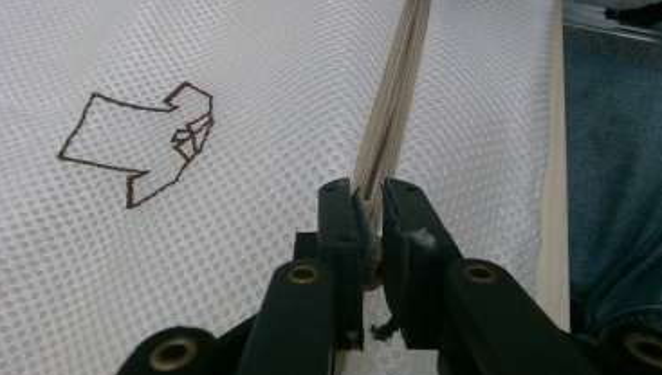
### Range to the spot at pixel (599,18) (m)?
1.052 m

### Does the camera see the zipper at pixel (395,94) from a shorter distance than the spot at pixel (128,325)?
no

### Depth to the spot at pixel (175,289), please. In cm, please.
14.7 cm

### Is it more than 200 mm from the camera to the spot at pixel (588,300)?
yes

